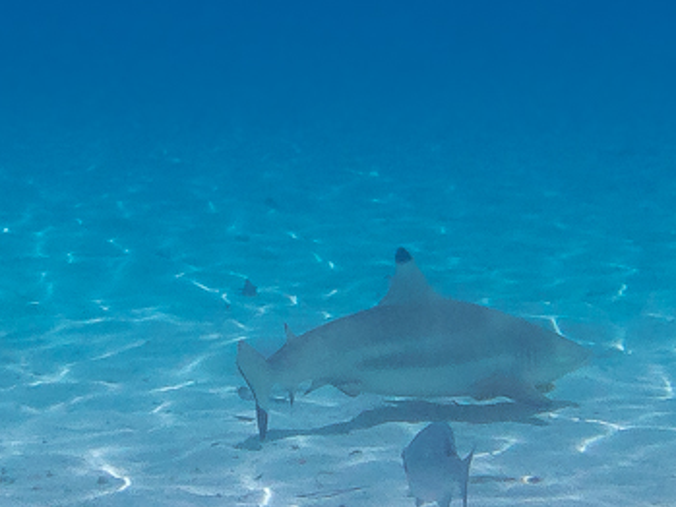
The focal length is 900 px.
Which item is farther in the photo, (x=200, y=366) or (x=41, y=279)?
(x=41, y=279)

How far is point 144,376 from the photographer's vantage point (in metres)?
8.95

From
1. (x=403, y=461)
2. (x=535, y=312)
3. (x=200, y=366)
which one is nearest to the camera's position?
(x=403, y=461)

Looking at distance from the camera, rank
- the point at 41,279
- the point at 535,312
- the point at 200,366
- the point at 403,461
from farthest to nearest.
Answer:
the point at 41,279
the point at 535,312
the point at 200,366
the point at 403,461

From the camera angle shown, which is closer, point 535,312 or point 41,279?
point 535,312

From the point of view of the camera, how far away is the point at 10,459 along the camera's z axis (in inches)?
269

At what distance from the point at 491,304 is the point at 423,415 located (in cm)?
442

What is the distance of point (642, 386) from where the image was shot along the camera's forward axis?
7905 millimetres

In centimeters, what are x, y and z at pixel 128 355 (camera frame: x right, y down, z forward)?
(-212, 108, 972)

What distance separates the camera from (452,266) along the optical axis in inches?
555

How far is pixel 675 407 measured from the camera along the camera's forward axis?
7237 mm

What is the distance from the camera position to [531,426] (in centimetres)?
691

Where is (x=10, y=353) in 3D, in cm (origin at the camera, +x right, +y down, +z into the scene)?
(-332, 106, 990)

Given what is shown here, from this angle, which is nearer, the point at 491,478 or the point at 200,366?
the point at 491,478

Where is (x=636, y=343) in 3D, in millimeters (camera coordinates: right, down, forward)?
(3225, 964, 9362)

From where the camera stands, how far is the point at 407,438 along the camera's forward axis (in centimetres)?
678

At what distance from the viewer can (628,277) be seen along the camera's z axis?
1261 cm

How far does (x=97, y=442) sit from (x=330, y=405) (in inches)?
74.2

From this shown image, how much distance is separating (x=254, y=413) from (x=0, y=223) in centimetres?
1156

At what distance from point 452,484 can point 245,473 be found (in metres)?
1.65

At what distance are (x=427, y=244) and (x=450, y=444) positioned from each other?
34.9 ft

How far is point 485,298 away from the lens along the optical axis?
1187 centimetres

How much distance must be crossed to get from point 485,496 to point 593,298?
6433 mm
